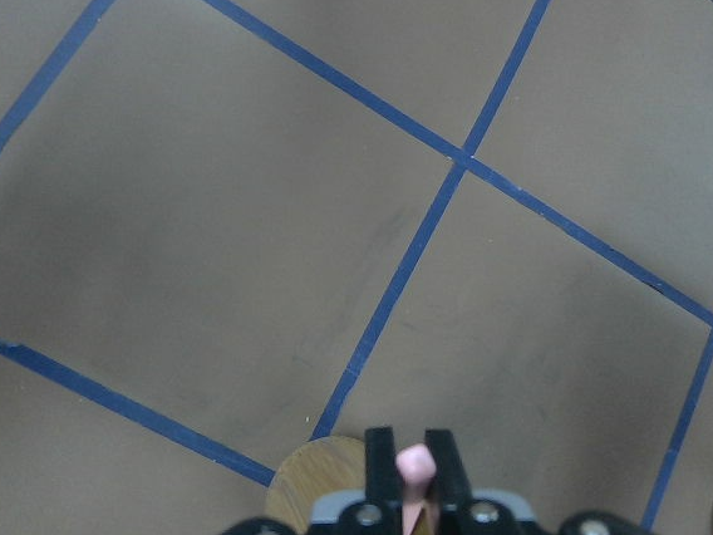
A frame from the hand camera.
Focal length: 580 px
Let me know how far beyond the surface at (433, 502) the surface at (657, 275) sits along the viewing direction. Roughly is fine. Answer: 29cm
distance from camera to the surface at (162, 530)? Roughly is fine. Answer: 33cm
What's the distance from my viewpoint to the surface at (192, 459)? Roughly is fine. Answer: 33cm
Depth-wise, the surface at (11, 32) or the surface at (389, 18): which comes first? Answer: The surface at (11, 32)
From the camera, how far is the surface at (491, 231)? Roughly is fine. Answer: 39cm
